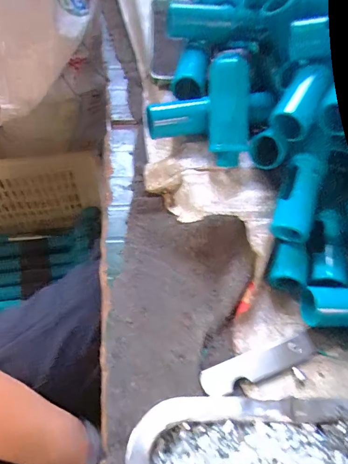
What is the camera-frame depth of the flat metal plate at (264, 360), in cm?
26.6
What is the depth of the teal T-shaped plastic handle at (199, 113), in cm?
31.4
